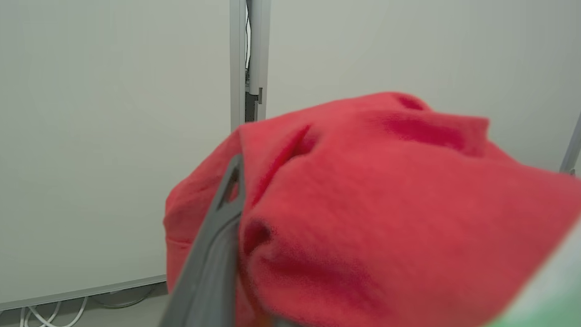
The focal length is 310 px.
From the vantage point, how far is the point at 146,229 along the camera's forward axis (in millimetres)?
627

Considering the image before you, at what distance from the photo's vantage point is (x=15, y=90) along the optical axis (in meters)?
0.44

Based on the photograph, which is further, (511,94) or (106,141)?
(511,94)

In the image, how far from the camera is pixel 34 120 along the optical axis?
0.47 metres

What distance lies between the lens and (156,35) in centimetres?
49.8

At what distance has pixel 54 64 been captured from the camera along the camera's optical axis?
45.2cm

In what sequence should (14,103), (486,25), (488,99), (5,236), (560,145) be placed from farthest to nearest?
(560,145), (488,99), (486,25), (5,236), (14,103)

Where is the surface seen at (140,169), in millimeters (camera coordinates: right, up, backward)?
(-296, -13, -575)

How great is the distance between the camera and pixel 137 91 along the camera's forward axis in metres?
0.52

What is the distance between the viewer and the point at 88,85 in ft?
1.59

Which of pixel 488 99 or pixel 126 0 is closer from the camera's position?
pixel 126 0

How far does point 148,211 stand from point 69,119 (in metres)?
0.23

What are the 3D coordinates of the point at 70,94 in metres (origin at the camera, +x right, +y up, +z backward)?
(-0.377, 0.118, -0.478)

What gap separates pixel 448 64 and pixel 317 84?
0.35 meters

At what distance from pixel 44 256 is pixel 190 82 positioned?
457mm

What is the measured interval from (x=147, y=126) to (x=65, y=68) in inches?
6.46

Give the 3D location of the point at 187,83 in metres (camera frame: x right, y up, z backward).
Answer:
(-0.194, 0.150, -0.549)

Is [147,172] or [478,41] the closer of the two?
[147,172]

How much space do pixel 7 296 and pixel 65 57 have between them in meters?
0.51

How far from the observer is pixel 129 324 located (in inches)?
25.73

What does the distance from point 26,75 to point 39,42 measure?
0.06 metres

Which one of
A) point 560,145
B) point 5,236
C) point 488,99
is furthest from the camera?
point 560,145

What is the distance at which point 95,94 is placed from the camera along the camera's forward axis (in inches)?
19.43
